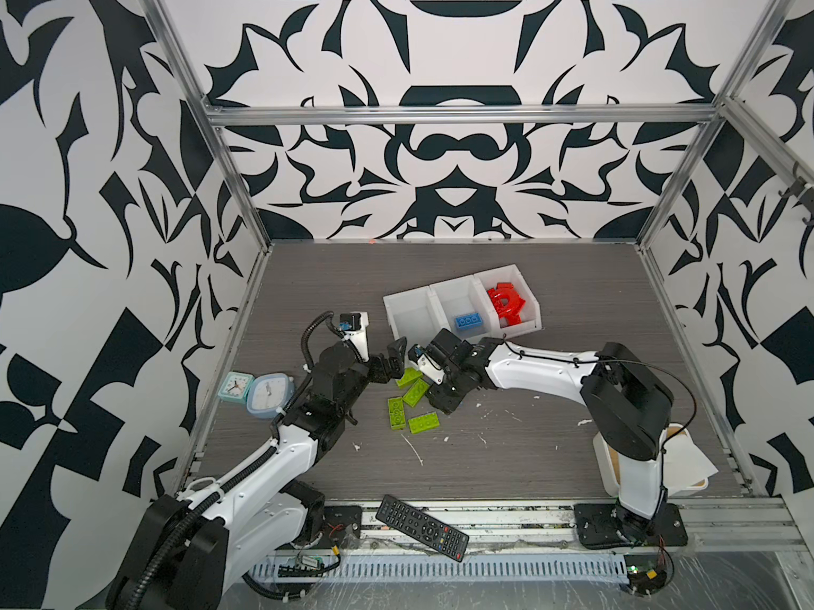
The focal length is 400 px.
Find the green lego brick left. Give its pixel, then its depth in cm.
(396, 407), 89.1 cm
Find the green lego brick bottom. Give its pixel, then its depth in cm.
(427, 422), 87.9 cm
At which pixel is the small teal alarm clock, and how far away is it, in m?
(236, 388), 0.912 m
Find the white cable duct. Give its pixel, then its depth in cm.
(586, 564), 72.5 cm
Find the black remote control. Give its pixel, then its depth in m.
(445, 539), 0.732 m
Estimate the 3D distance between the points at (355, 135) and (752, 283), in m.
0.973
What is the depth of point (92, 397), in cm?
65.5
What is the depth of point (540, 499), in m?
0.791
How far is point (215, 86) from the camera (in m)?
0.914
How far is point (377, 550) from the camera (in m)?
0.729
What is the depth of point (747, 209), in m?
0.881
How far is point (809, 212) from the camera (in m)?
0.703
